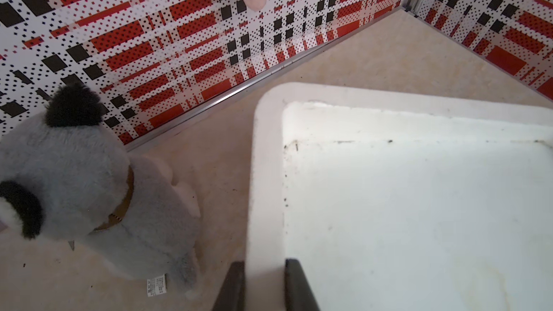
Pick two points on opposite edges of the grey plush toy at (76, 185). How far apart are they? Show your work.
Actual size ≈ 21.8 cm
Edge pixels: (16, 126), (165, 273)
Apparent size = sqrt((165 - 16)^2 + (273 - 126)^2) = 209 px
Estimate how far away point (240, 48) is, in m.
0.50
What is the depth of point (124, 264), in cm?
28.5
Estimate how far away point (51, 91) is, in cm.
34.8
